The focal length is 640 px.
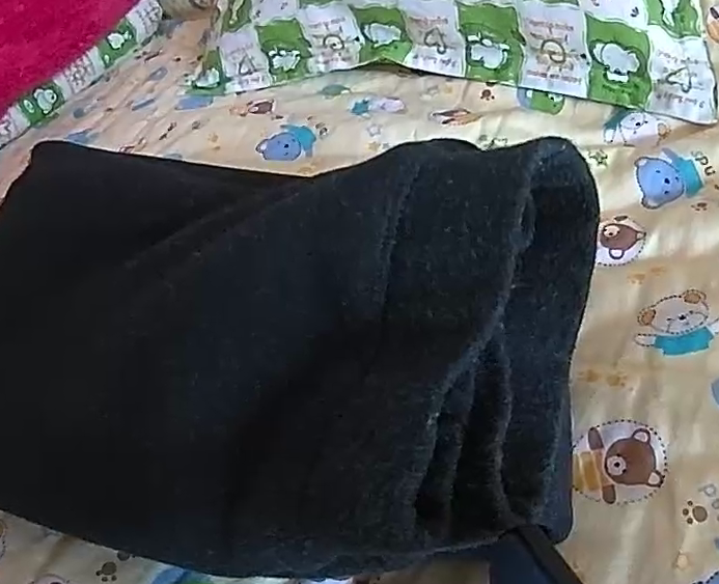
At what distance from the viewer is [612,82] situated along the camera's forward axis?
310 millimetres

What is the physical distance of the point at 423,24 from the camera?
34.9 cm

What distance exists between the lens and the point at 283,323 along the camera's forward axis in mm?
154

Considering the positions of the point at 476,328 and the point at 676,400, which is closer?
the point at 476,328

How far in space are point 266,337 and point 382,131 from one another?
0.677 ft

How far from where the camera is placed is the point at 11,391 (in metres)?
0.175

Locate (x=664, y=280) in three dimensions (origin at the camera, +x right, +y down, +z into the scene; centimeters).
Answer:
(11.9, -0.6, 22.8)

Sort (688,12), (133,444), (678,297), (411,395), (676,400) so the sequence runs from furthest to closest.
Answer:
(688,12), (678,297), (676,400), (133,444), (411,395)

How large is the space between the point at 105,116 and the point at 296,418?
0.401 m

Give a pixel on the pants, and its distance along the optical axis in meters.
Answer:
(236, 367), 0.153 meters

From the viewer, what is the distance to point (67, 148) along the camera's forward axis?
9.92 inches

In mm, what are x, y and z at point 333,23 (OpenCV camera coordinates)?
(-10, -169, 378)

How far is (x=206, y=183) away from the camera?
0.222 meters

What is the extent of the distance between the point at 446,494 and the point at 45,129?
49.1cm

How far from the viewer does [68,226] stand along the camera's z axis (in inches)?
8.50

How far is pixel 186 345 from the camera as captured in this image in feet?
0.518

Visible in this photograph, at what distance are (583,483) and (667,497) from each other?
26 millimetres

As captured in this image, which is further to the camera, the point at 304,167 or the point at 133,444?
the point at 304,167
